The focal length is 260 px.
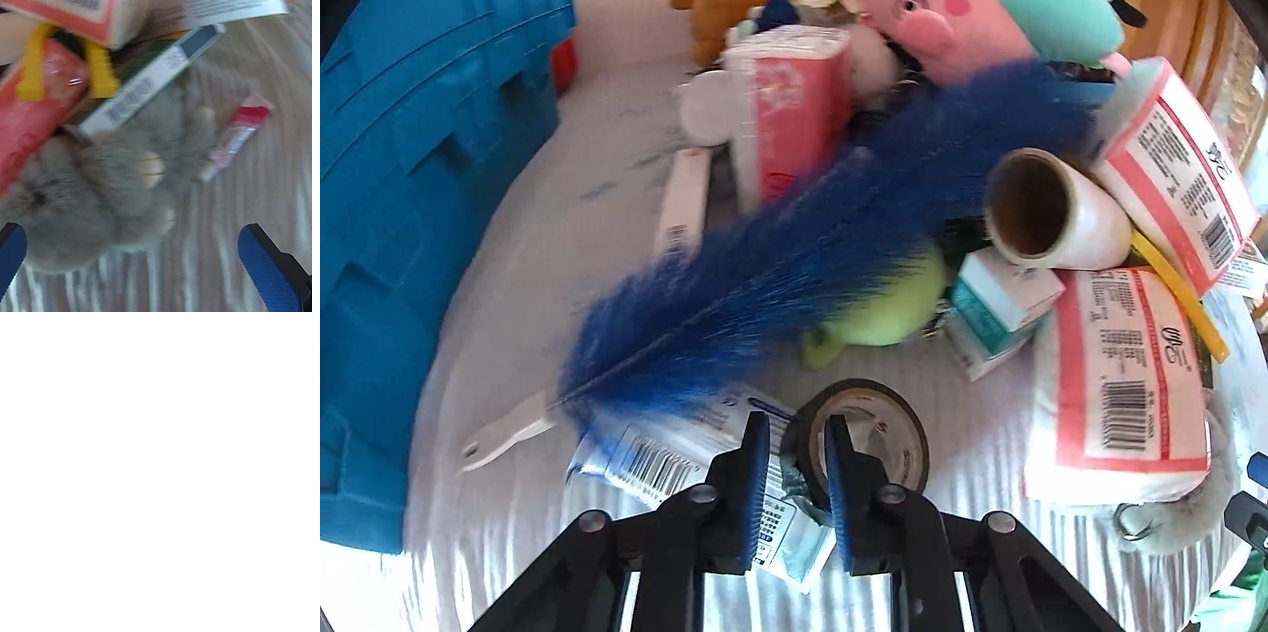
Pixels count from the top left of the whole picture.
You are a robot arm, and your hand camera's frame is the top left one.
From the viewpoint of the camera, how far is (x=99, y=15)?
0.128 meters

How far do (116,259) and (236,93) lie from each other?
15.4cm

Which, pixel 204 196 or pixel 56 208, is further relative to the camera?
pixel 204 196

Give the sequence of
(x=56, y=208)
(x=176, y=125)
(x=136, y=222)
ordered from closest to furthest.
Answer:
(x=56, y=208) < (x=136, y=222) < (x=176, y=125)

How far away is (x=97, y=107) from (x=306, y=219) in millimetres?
152

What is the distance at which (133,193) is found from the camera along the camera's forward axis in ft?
0.412

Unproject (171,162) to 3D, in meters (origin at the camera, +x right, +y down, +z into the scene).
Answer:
(0.009, 0.004, 0.154)

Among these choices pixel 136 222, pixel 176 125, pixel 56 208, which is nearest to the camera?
pixel 56 208

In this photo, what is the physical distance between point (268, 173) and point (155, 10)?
0.136 meters

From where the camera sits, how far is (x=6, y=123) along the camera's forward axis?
0.416 ft

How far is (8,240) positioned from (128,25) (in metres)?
0.132

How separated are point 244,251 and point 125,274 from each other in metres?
0.079

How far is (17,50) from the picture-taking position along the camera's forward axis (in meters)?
0.165

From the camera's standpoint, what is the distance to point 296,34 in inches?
9.36

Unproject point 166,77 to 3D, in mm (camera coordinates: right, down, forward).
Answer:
(7, -48, 156)

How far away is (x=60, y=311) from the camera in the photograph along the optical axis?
5.50 inches

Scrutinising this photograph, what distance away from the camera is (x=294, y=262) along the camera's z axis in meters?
0.079

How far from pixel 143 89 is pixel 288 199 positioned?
0.395 ft

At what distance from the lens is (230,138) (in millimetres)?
182

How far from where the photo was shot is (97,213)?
117 mm

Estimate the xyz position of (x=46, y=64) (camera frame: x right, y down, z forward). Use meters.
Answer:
(-0.067, -0.056, 0.143)

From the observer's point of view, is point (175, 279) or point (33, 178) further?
point (175, 279)

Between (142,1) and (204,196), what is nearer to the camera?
(142,1)
